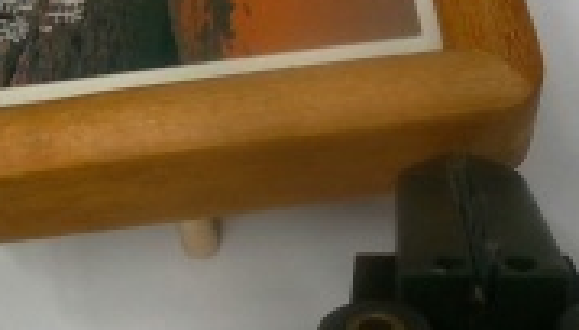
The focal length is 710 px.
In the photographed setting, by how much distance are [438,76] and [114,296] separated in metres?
0.098

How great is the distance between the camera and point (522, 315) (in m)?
0.075

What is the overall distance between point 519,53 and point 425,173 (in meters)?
0.021

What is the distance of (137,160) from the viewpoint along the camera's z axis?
114 millimetres

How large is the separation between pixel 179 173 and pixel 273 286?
0.048 m

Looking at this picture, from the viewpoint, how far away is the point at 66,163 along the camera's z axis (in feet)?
0.376

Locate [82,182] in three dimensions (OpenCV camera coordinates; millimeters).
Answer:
(-33, 3, 118)

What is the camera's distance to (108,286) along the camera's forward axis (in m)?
0.161

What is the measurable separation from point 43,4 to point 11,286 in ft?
0.236

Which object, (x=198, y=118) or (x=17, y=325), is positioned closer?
(x=198, y=118)

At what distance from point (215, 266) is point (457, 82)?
0.084 metres

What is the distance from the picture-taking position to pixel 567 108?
0.524 ft

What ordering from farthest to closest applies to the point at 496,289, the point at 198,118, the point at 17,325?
the point at 17,325 > the point at 198,118 > the point at 496,289

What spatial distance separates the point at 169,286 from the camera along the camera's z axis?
0.522ft

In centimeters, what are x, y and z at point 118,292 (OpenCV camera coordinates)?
(-3.7, 2.8, 16.0)

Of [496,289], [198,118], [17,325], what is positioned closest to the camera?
[496,289]

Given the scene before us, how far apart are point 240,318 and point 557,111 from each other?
87mm

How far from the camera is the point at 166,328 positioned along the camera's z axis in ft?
0.511

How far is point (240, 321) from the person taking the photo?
0.153 metres

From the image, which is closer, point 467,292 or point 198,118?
point 467,292

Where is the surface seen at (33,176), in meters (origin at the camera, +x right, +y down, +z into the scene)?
(-0.039, 0.002, 0.116)

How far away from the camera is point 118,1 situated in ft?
0.392

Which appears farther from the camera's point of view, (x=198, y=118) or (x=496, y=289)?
(x=198, y=118)
